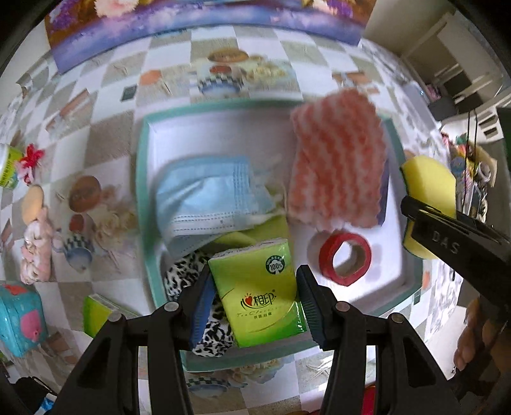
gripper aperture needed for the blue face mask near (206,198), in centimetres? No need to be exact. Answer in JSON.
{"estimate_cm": 8}
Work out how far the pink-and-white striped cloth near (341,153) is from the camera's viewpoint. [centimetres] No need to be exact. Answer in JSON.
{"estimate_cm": 15}
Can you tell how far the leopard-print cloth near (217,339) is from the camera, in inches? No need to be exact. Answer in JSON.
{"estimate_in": 5}
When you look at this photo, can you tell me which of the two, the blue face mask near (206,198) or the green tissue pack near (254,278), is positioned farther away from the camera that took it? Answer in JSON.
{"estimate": "blue face mask"}
